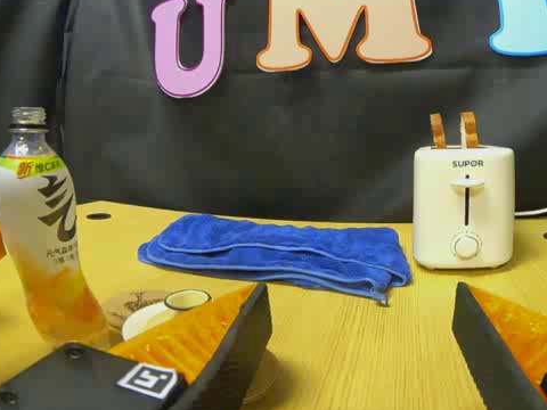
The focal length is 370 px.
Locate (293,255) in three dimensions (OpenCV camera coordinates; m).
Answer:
(0.022, 0.071, 0.444)

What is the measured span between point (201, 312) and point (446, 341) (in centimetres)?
23.0

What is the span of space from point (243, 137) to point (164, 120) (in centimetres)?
23.4

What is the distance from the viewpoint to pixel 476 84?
0.587m

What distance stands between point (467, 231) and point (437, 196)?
61 mm

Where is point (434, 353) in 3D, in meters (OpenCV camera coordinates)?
(0.118, 0.144, 0.256)

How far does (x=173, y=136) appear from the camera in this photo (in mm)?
882

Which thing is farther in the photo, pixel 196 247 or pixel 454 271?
pixel 196 247

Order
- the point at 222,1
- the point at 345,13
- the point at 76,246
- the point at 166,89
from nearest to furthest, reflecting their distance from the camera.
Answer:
1. the point at 76,246
2. the point at 345,13
3. the point at 222,1
4. the point at 166,89

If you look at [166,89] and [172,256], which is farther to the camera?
[166,89]

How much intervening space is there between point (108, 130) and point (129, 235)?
19.41 inches

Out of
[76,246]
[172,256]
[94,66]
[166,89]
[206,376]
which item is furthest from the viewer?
[94,66]

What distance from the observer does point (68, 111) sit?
1023mm

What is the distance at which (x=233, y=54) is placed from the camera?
78.9 cm

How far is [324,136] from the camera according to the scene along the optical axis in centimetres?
74.4

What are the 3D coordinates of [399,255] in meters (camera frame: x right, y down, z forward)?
(0.156, 0.078, 0.443)

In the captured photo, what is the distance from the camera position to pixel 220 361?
105 mm

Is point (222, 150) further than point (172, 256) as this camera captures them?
Yes

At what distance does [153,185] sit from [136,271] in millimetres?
505

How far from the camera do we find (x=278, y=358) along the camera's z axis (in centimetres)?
28.2

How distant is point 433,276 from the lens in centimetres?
40.5

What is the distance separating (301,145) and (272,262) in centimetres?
40.4

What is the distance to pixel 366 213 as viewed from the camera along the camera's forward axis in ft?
2.471
